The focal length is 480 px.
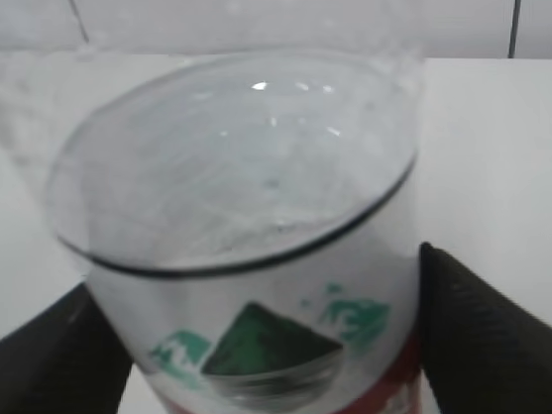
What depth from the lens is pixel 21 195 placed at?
1.013 ft

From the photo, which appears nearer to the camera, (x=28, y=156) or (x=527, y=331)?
(x=527, y=331)

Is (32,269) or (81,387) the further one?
(32,269)

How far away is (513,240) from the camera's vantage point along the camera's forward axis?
0.222 metres

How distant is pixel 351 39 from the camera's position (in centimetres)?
39.2

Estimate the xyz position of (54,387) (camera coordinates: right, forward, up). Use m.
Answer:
(-0.035, 0.080, -0.029)

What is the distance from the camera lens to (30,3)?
1.609ft

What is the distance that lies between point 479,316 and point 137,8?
17.55 inches

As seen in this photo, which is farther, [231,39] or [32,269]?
[231,39]

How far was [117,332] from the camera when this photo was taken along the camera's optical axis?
4.03 inches

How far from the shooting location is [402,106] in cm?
31.8

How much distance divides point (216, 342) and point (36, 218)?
0.249 m

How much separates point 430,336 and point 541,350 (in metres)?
0.035

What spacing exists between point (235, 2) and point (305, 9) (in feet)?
0.206

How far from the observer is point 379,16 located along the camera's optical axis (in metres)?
0.374

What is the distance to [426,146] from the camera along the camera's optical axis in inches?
11.21

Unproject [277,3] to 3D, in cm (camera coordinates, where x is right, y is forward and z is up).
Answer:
(0.2, 39.8, 17.0)

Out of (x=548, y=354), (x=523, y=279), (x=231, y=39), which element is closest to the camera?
(x=548, y=354)

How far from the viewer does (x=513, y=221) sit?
0.230m

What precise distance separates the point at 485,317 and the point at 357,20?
341 millimetres

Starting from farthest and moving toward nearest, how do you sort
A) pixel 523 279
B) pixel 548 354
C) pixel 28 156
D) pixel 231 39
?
pixel 231 39, pixel 28 156, pixel 523 279, pixel 548 354

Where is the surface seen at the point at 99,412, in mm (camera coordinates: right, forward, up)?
(-35, 99, -40)

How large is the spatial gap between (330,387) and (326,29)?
363mm
